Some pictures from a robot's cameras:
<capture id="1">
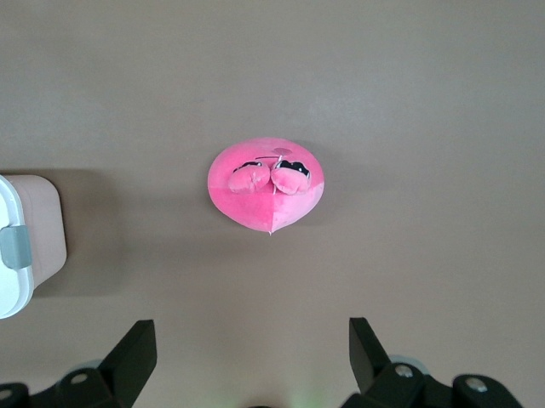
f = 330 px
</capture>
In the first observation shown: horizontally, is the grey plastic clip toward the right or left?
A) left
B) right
A
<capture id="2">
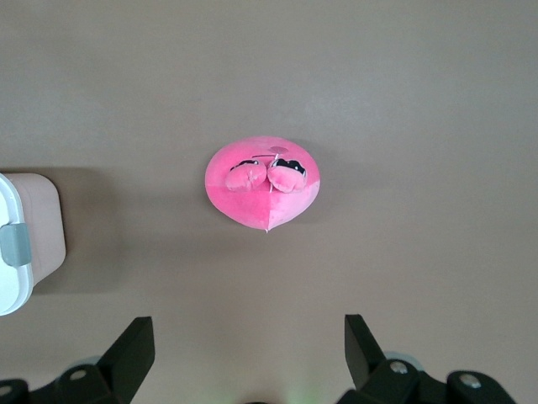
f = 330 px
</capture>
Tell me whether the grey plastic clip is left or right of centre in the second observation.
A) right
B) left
B
